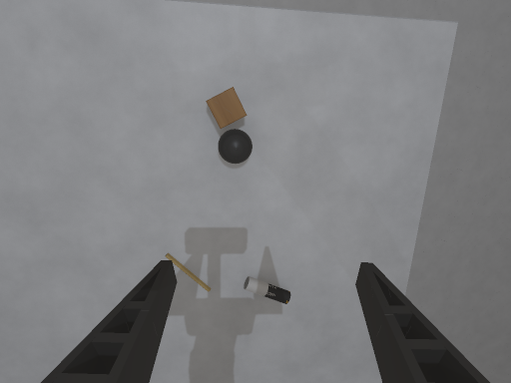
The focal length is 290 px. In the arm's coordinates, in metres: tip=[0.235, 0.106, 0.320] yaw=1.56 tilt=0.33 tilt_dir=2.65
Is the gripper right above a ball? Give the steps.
Ball: pixel (235, 146)
Going straight down, the gripper lands at: (234, 163)
Gap right in the image ≈ 0.000 m
Gap up in the image ≈ 0.027 m
Image right, in the arm's axes = (cos(yaw), sin(yaw)) = (cos(1.56), sin(1.56)) = (0.011, 1.000)
Image up, in the arm's axes = (-sin(yaw), cos(yaw)) = (-1.000, 0.011)
Move = gap right × image right + gap up × image up = 0.000 × (0.011, 1.000) + 0.027 × (-1.000, 0.011) = (-0.027, 0.000) m
Goal = tip + move = (0.235, 0.106) + (-0.027, 0.000) = (0.208, 0.106) m
Distance to move = √((-0.027)² + 0.000²) = 0.027 m
Lined up (within 0.02 m)? 0.027 ≥ 0.02, so no
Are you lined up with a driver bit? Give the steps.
Driver bit: pixel (188, 272)
Going straight down, the gripper lands at: (234, 163)
Gap right in the image ≈ -0.065 m
Gap up in the image ≈ -0.144 m
Image right, in the arm's axes = (cos(yaw), sin(yaw)) = (cos(1.56), sin(1.56)) = (0.011, 1.000)
Image up, in the arm's axes = (-sin(yaw), cos(yaw)) = (-1.000, 0.011)
Move = gap right × image right + gap up × image up = -0.065 × (0.011, 1.000) + (-0.144) × (-1.000, 0.011) = (0.143, -0.067) m
Goal = tip + move = (0.235, 0.106) + (0.143, -0.067) = (0.378, 0.039) m
Distance to move = √(0.143² + (-0.067)²) = 0.158 m
Lined up (within 0.02 m)? 0.158 ≥ 0.02, so no
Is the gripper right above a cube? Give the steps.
Cube: pixel (226, 108)
Going straight down, the gripper lands at: (234, 163)
Gap right in the image ≈ -0.009 m
Gap up in the image ≈ 0.066 m
Image right, in the arm's axes = (cos(yaw), sin(yaw)) = (cos(1.56), sin(1.56)) = (0.011, 1.000)
Image up, in the arm's axes = (-sin(yaw), cos(yaw)) = (-1.000, 0.011)
Move = gap right × image right + gap up × image up = -0.009 × (0.011, 1.000) + 0.066 × (-1.000, 0.011) = (-0.066, -0.008) m
Goal = tip + move = (0.235, 0.106) + (-0.066, -0.008) = (0.169, 0.098) m
Distance to move = √((-0.066)² + (-0.008)²) = 0.066 m
Lined up (within 0.02 m)? 0.066 ≥ 0.02, so no
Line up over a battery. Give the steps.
Battery: pixel (266, 290)
Going straight down, the gripper lands at: (234, 163)
Gap right in the image ≈ 0.040 m
Gap up in the image ≈ -0.173 m
Image right, in the arm's axes = (cos(yaw), sin(yaw)) = (cos(1.56), sin(1.56)) = (0.011, 1.000)
Image up, in the arm's axes = (-sin(yaw), cos(yaw)) = (-1.000, 0.011)
Move = gap right × image right + gap up × image up = 0.040 × (0.011, 1.000) + (-0.173) × (-1.000, 0.011) = (0.173, 0.038) m
Goal = tip + move = (0.235, 0.106) + (0.173, 0.038) = (0.408, 0.144) m
Distance to move = √(0.173² + 0.038²) = 0.177 m
Already lined up (within 0.02 m)? 0.177 ≥ 0.02, so no
